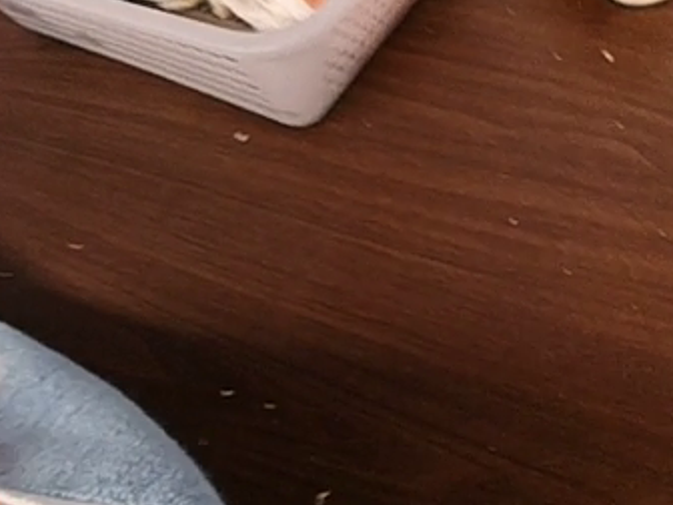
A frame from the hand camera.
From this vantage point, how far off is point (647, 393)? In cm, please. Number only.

28

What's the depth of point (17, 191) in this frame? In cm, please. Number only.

39

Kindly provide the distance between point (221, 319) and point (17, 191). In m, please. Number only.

0.17

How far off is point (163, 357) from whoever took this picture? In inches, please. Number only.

13

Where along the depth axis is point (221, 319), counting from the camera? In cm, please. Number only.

33

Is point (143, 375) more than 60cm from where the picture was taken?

No

